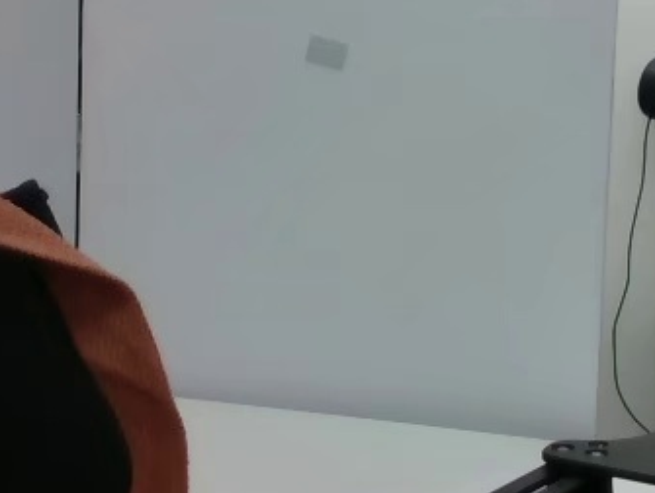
Please compute the straight-line distance between the spot at [497, 280] and the spot at [519, 272]. Give it in cm.
1.6 cm
What's the camera's distance to the spot at [497, 280]?
(a) 83.3 cm (b) 131.6 cm (c) 207.8 cm
a
depth of the spot at [519, 272]
(a) 82.7 cm (b) 153.8 cm (c) 285.9 cm (d) 44.5 cm
a
